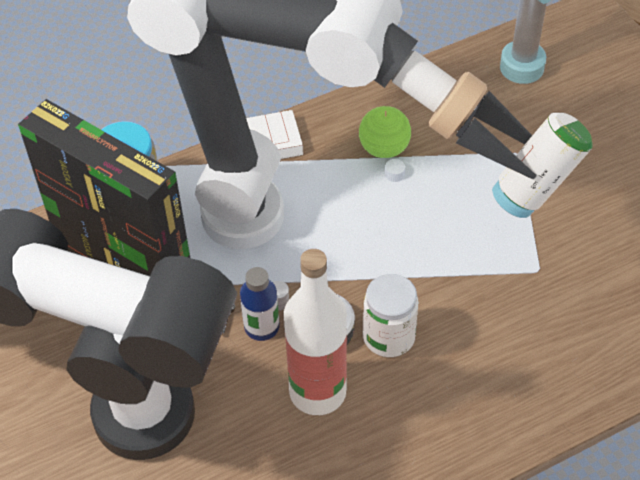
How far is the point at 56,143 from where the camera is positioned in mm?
1496

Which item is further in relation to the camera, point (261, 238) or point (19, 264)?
point (261, 238)

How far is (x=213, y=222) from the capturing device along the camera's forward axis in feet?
5.684

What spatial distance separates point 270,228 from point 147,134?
21.9 cm

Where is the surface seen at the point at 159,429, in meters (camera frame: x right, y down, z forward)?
(-0.204, 0.241, 1.541)

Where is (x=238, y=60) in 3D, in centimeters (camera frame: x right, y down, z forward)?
(-20.3, -44.6, 301.0)

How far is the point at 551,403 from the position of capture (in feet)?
5.231

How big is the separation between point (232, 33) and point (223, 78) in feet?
0.305

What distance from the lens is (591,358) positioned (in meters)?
1.634

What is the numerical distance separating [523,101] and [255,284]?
60.0 cm

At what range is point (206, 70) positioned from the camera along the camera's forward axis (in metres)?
1.505

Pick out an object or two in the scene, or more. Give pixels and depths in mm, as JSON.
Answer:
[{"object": "jar", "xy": [544, 161], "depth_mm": 1445}, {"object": "cap", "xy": [394, 170], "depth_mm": 1806}]

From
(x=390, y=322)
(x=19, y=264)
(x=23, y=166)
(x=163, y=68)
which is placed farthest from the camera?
(x=163, y=68)

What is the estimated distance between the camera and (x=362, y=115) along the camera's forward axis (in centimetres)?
190.0

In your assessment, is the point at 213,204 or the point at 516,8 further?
the point at 516,8

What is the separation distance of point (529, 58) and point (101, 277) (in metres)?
0.839

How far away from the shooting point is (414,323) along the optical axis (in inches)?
62.94

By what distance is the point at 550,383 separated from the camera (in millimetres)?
1612
